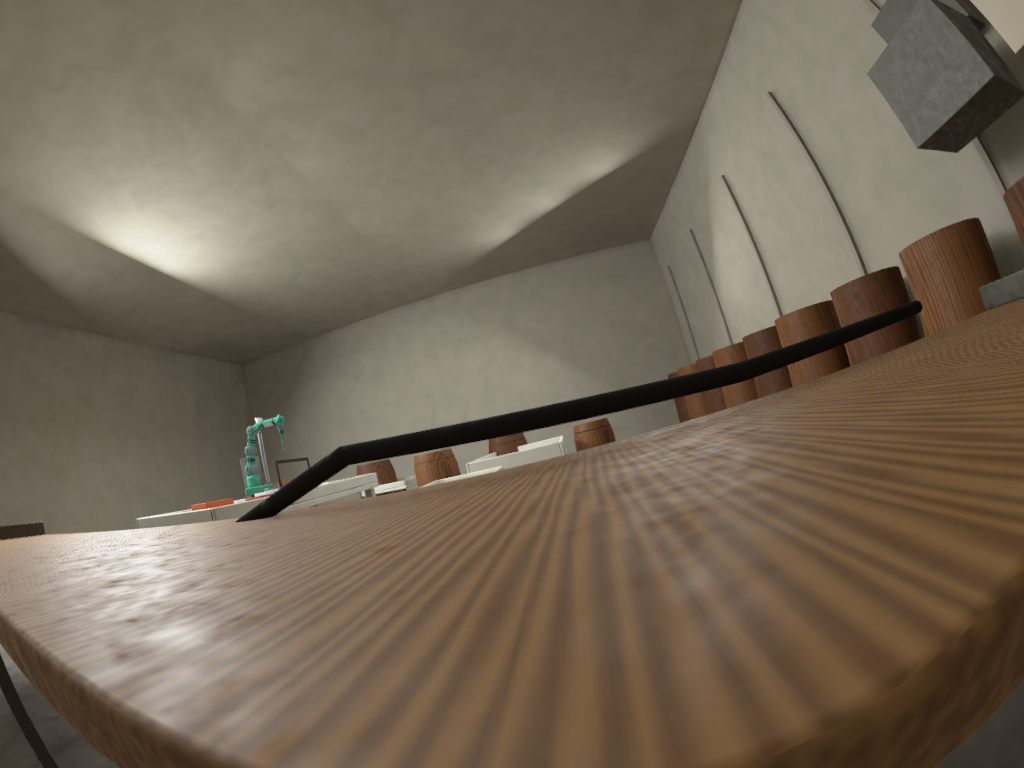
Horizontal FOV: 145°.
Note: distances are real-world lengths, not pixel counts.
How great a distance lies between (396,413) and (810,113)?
311.13 inches

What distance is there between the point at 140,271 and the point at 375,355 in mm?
4951

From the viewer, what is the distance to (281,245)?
457.2 cm

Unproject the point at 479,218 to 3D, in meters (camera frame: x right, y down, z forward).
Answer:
(-0.467, -2.377, 5.470)

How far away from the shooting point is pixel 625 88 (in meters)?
3.305

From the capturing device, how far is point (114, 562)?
1.231 feet

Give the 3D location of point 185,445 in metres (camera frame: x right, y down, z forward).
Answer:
(-6.454, 1.216, 6.112)

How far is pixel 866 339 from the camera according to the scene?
1777mm

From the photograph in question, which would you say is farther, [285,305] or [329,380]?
[329,380]

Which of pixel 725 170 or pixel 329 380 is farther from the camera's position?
pixel 329 380

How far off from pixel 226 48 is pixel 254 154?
1.295 meters

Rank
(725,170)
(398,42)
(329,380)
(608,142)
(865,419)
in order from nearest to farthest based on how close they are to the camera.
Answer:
(865,419) < (398,42) < (725,170) < (608,142) < (329,380)

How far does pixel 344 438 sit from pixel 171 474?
376.3cm

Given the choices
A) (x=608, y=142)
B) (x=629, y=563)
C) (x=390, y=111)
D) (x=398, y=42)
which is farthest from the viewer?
(x=608, y=142)

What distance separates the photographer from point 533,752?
0.219 ft

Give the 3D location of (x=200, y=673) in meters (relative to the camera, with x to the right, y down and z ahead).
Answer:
(-0.136, 0.126, 0.106)

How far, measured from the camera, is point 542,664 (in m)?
0.108

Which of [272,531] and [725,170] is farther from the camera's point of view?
[725,170]

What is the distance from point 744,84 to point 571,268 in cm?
507.8

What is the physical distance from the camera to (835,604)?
0.080 meters

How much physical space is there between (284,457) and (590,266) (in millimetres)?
7800

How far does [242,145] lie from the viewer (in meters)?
2.721

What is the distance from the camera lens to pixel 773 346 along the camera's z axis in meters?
3.177
